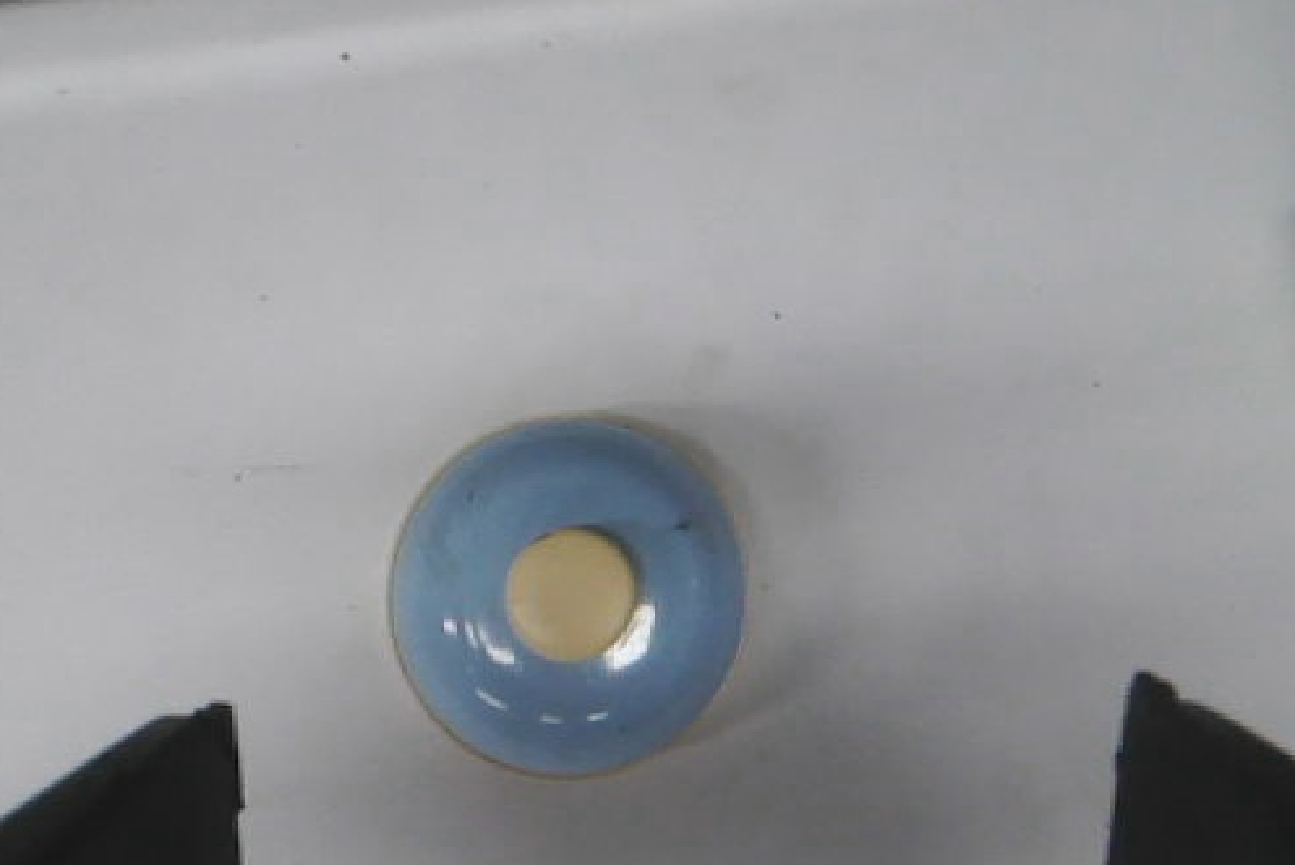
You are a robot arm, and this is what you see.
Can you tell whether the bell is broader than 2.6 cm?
Yep.
